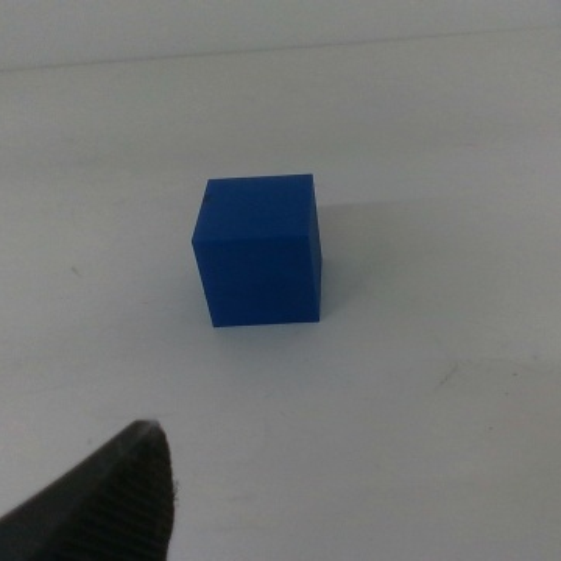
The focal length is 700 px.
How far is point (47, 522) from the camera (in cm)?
8.3
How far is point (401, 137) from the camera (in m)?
0.469
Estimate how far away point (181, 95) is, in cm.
54.7
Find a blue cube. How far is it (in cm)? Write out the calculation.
Position in the image: (256, 239)
Edge pixels: (252, 178), (260, 323)
Span in the image = √((260 - 252)² + (323 - 178)²) = 145 px
Actual span ≈ 6.8 cm
Distance = focal length · actual span / span in the image = 700 · 6.8 / 145 = 32.8 cm
